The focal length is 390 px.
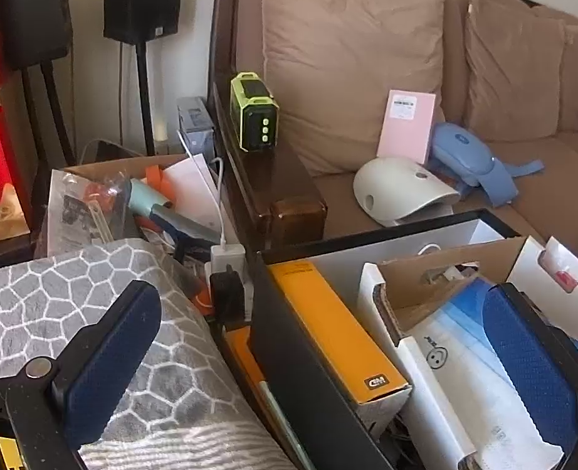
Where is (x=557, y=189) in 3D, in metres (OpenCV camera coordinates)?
(0.752, -0.103, 0.897)

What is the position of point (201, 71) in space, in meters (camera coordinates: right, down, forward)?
(-0.262, -0.464, 1.036)

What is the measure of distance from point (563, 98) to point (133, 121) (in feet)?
5.079

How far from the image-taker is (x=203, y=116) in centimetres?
94.2

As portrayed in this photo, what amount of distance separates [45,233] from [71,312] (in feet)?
1.111

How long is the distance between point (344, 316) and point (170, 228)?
461 millimetres

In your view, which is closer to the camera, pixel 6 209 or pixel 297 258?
pixel 297 258

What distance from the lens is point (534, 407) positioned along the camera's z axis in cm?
7.3

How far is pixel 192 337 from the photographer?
319 mm

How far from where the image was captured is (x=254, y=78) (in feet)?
2.116

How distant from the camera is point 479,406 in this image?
19.9cm

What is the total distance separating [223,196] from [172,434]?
0.580 metres

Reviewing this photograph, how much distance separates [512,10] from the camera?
1011 millimetres

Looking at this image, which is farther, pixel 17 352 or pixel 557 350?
pixel 17 352

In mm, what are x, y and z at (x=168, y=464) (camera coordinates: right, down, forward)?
(-83, 159, 223)

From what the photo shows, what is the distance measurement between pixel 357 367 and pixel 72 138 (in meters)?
0.869

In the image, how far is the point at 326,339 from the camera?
249 millimetres

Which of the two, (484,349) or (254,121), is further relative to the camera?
(254,121)

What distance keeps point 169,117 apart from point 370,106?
598 millimetres

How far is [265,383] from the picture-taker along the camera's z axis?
327 mm

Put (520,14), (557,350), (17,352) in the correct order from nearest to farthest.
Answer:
(557,350) < (17,352) < (520,14)

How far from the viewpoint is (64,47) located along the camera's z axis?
63.0 cm

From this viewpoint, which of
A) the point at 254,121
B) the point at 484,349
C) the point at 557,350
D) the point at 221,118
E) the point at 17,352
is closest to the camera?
the point at 557,350
